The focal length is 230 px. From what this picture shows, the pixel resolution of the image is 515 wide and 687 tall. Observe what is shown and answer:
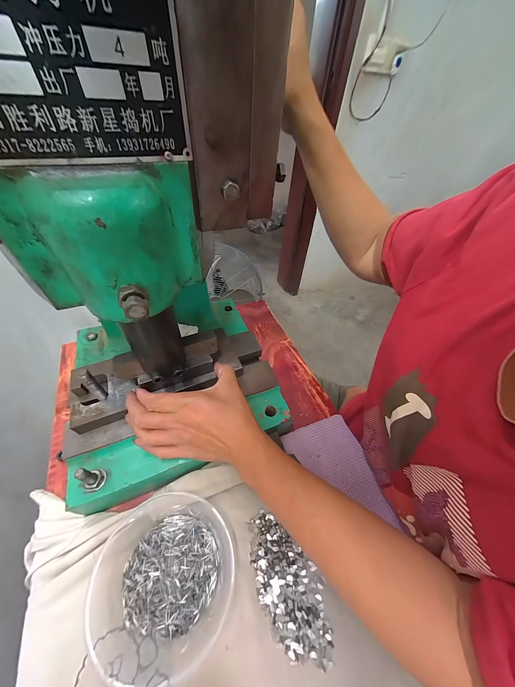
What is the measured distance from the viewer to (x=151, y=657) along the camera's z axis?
0.204 metres

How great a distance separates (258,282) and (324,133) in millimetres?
888

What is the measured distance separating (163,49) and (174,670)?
1.381 ft

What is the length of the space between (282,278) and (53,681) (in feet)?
5.578

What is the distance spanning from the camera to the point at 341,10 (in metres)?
0.831

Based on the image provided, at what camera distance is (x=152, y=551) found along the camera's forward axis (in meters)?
0.235

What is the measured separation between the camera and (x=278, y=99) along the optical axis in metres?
0.139

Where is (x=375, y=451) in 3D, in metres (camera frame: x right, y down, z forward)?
(0.150, 0.138, 0.297)

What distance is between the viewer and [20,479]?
0.429 m

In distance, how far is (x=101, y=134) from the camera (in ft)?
0.380

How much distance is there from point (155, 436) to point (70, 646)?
0.186 metres

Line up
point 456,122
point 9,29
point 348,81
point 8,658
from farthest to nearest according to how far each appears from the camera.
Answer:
1. point 456,122
2. point 348,81
3. point 8,658
4. point 9,29

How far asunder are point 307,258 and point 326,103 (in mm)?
750

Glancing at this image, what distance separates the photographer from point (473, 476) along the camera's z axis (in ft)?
0.526

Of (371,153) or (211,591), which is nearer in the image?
(211,591)

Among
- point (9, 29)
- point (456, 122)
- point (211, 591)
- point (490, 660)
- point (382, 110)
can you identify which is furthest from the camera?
point (456, 122)

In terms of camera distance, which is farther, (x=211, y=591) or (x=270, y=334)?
(x=270, y=334)

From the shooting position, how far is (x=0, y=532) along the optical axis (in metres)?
0.376

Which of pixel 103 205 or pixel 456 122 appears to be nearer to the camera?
pixel 103 205

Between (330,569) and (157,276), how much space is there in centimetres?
25.1

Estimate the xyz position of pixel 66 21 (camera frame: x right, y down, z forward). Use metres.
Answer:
(-0.074, -0.125, 0.091)

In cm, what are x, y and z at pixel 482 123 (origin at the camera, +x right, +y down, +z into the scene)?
(118.0, -115.3, 122.4)

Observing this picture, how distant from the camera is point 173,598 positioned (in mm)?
217
